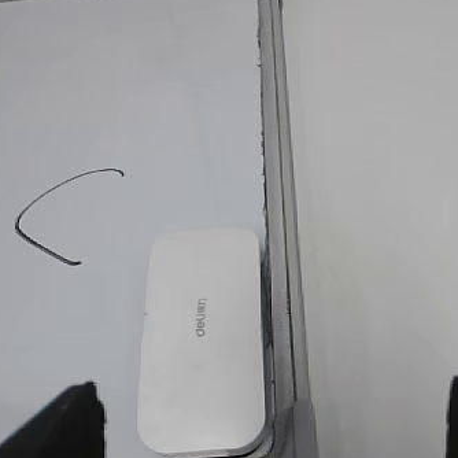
Q1. how far ahead of the gripper tips is the eraser along its axis
(Unit: cm) Round it.
A1. 19

Q2. Compute the lateral displacement of the eraser from the center of the fingertips. (Unit: cm) Round it. Count right as positive.
A2. -3

